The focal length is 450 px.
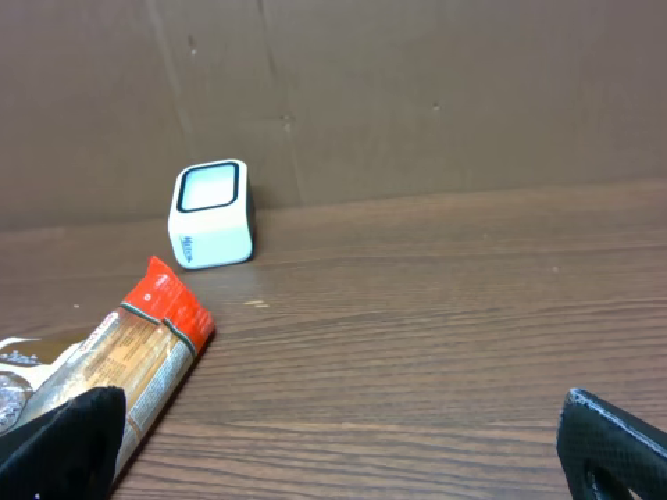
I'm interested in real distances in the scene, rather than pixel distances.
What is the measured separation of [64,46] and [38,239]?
29.0 centimetres

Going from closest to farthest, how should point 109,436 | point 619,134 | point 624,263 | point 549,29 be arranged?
point 109,436 → point 624,263 → point 549,29 → point 619,134

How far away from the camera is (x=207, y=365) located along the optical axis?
0.376 m

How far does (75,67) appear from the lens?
60.4 cm

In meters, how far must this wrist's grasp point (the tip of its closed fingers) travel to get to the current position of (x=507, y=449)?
0.220

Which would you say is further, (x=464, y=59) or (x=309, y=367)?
(x=464, y=59)

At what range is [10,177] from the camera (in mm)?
705

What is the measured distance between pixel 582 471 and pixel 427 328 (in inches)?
11.58

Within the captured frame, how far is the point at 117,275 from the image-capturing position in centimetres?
54.5

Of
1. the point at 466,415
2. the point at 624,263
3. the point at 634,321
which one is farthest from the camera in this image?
the point at 624,263

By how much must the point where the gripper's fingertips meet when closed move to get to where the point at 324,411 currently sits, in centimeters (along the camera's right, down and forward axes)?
(-0.7, 7.9, 22.1)

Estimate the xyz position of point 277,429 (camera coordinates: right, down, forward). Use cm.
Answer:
(-3.8, 12.2, 30.7)

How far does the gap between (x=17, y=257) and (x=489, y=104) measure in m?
0.679

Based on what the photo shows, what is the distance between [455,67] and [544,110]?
0.121 meters

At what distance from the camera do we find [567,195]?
55.4 centimetres

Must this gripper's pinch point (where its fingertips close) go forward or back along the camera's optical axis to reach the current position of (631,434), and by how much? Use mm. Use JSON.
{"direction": "back", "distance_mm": 23}

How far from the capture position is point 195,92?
597mm

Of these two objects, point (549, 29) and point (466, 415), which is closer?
point (466, 415)

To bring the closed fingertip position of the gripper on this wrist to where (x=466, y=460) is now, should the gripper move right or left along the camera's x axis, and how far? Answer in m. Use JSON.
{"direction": "right", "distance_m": 0.078}

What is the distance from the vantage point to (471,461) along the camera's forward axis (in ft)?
0.869

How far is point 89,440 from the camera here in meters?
0.084

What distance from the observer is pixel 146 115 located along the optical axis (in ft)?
2.042

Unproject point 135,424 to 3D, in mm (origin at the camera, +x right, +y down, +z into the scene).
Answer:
(-134, 118, 306)

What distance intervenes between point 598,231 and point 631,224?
0.123 feet

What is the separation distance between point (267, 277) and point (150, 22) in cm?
35.8

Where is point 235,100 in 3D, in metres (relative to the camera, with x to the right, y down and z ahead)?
(-0.129, -0.197, 0.594)

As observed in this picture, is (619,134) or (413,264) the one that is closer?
(413,264)
